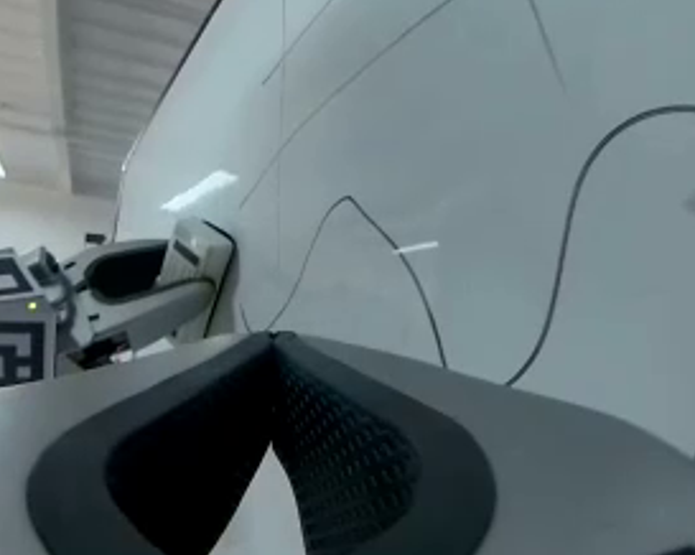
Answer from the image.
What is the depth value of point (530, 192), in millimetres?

Roughly 134 millimetres

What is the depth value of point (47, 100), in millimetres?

Roughly 2036 millimetres

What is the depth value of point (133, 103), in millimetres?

Roughly 2294 millimetres

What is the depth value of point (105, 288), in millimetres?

Roughly 297 millimetres

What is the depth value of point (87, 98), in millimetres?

Roughly 2136 millimetres

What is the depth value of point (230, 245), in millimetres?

Roughly 310 millimetres

